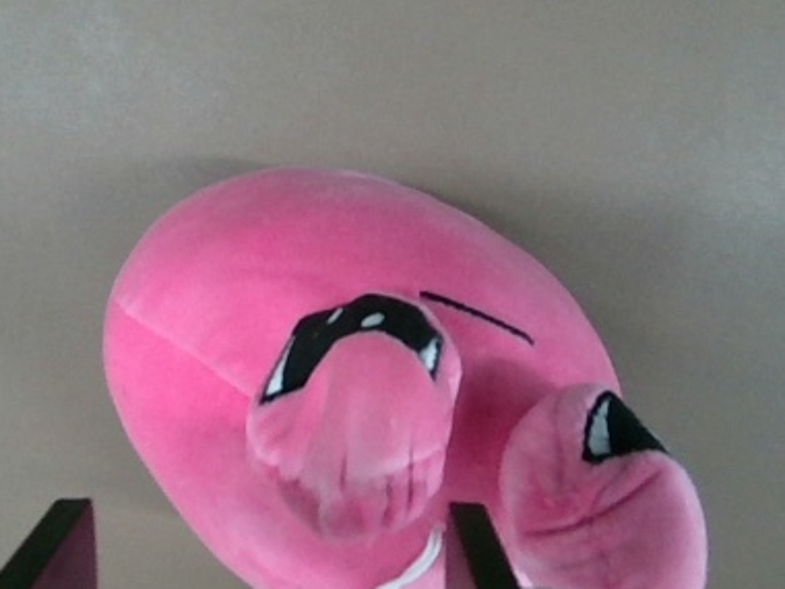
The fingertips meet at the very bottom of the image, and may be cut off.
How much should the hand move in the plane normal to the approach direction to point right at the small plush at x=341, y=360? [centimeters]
right: 1.5 cm and up: 4.1 cm
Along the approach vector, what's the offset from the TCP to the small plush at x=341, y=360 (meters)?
~0.006 m
